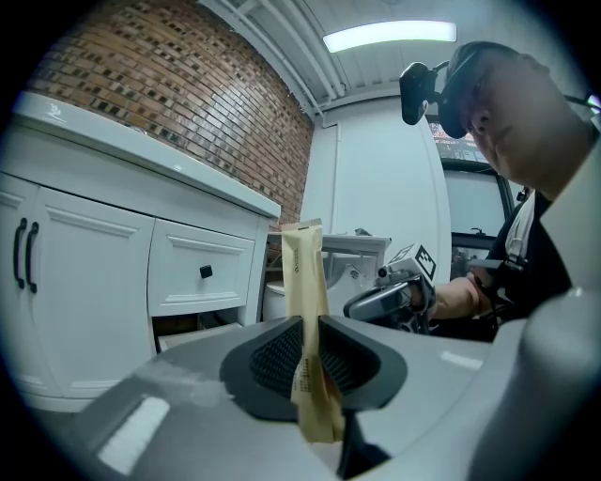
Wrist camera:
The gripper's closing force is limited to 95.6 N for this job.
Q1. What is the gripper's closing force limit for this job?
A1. The closing force limit is 95.6 N.

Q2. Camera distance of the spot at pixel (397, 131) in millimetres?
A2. 1100 mm

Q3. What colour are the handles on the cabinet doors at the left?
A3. Black

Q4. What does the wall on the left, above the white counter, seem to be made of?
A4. It seems to be made of bricks, or of a covering made to look like them.

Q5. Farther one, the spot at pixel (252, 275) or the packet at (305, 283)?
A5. the spot at pixel (252, 275)

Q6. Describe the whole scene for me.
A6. A gripper in the foreground holds a slim, upright wrapped item in an indoor room with a patterned wall and a row of cabinets on the left. On the right, a person wearing head-mounted gear leans in, with a handheld device bearing a black-and-white square marker near their hand. A long light is lit on the ceiling above.

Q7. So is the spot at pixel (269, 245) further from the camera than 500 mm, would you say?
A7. yes

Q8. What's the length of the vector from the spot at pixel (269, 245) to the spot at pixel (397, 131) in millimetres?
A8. 1741 mm

